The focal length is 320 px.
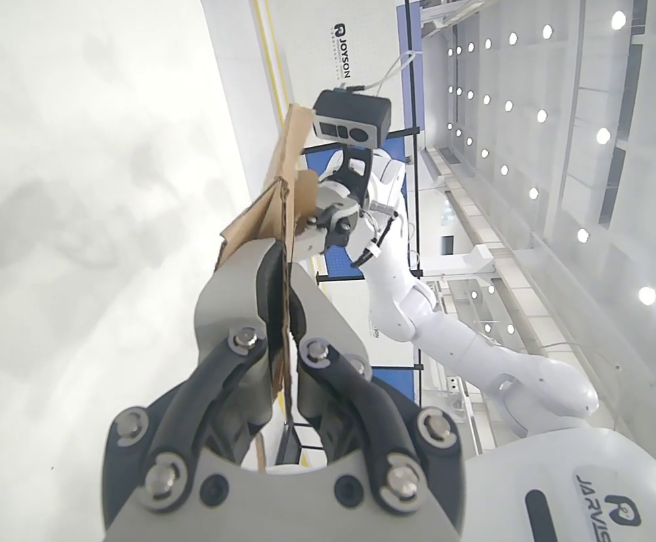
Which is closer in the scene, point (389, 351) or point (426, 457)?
point (426, 457)

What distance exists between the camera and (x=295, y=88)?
280.8cm

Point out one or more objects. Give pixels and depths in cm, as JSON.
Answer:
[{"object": "carton", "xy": [279, 203], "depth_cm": 12.9}]

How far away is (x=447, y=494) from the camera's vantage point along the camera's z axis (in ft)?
0.209

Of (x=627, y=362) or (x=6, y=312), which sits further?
(x=627, y=362)

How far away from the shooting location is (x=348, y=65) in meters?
2.651

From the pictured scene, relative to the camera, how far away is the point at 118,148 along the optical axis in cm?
32.8

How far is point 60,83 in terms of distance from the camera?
0.257 m

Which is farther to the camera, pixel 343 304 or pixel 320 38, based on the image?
pixel 343 304

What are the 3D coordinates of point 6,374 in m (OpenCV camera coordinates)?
(-0.250, 0.082, 0.207)

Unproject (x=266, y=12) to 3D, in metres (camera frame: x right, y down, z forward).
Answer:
(-0.506, -2.183, 2.520)

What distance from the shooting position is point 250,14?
228.0cm

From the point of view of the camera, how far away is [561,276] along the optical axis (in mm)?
5258

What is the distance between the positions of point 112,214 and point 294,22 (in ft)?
9.802

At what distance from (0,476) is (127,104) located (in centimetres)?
38.9

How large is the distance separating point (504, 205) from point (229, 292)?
23.912 feet

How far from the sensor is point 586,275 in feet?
15.976

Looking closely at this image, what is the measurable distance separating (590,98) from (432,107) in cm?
308.5
